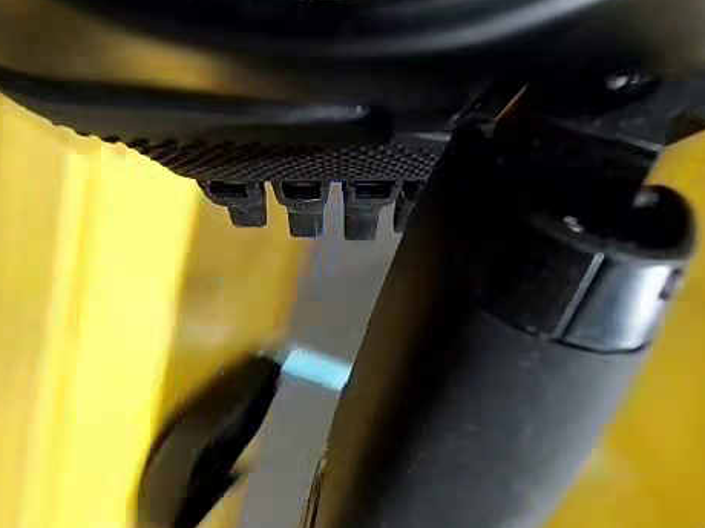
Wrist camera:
**From this vantage point, how far off is the spot at pixel (554,381) in metres? Number only.**
0.059

**How far does the spot at pixel (154,121) lie from the point of view of this shot in metres? Number only.**
0.065

**distance the spot at pixel (554,381) and the spot at pixel (382,423)
In metres, please. Number only.**
0.026

**Compute the depth of the spot at pixel (393,158) in camera coordinates. In metres, please. Number only.**
0.079

